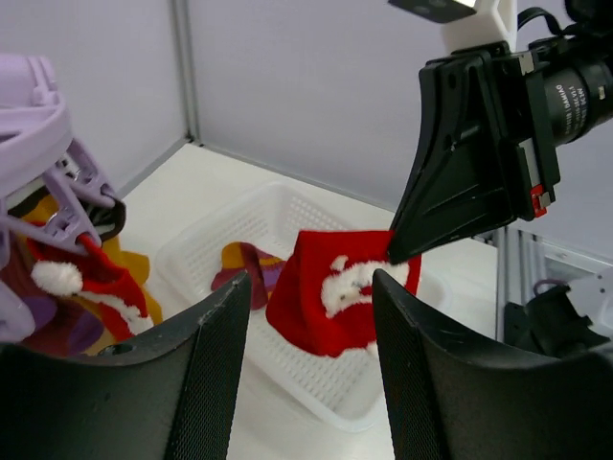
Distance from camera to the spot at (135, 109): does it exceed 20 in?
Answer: Yep
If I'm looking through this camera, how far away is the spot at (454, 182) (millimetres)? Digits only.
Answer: 229
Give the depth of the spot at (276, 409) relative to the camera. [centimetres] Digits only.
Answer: 48.3
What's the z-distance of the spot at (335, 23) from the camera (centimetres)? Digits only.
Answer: 63.8
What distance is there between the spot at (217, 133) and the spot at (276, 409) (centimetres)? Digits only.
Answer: 64.1
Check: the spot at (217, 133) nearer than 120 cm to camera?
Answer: Yep
